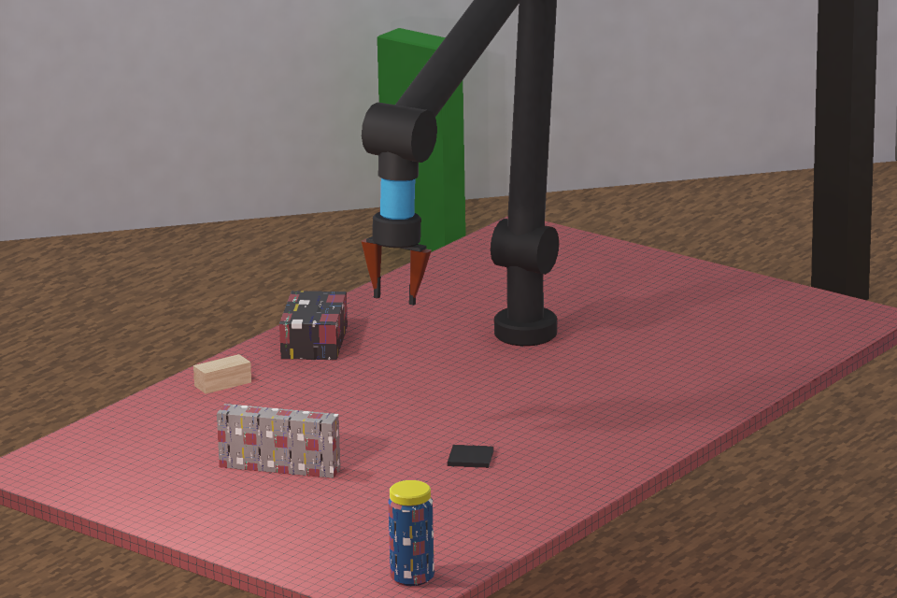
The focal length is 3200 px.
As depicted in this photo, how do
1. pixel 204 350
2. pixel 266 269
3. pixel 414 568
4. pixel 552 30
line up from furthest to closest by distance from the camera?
pixel 266 269
pixel 204 350
pixel 552 30
pixel 414 568

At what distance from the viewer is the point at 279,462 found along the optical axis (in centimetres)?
499.9

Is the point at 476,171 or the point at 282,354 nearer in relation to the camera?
the point at 282,354

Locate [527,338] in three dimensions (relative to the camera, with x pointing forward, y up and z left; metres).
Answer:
(5.458, -0.068, -0.135)

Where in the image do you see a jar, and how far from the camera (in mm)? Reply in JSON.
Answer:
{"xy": [411, 533], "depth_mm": 4599}

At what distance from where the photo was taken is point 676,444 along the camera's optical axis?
508.0 centimetres

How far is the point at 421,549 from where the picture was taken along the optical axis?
4.613 metres

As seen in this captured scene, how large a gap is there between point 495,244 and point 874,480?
1.301 meters

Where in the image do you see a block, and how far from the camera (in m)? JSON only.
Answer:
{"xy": [222, 374], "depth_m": 5.308}

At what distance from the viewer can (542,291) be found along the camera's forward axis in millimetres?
5471

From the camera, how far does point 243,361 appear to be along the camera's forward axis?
5.335 meters

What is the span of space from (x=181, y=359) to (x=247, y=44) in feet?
3.269

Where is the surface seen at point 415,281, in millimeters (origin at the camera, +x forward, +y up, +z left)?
(5044, 27, 52)

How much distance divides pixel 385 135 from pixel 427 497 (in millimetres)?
657

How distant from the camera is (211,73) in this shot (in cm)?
769.2

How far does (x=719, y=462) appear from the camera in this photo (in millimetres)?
6473

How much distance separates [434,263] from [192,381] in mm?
662

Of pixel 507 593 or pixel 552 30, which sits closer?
pixel 552 30

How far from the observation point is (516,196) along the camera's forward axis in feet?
17.735
